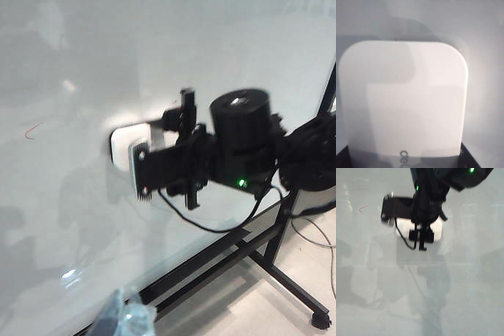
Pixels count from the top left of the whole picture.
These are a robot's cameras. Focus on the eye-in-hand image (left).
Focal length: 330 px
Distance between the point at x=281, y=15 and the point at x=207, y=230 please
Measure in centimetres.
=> 50.6 cm
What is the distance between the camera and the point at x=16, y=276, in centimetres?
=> 51.0 cm
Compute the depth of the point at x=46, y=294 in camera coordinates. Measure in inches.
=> 22.5 in
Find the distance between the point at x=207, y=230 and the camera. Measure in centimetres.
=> 84.7 cm
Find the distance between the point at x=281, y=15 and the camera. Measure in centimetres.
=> 63.9 cm
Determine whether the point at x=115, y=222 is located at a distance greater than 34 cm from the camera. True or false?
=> true
